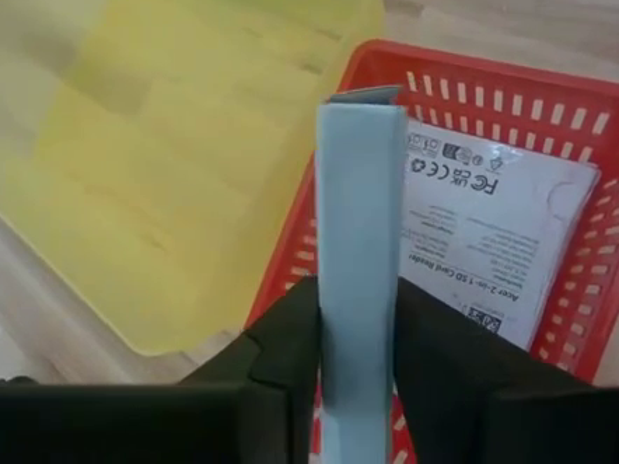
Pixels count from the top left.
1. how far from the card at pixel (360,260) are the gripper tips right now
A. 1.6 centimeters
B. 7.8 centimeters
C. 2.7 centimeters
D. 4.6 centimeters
C. 2.7 centimeters
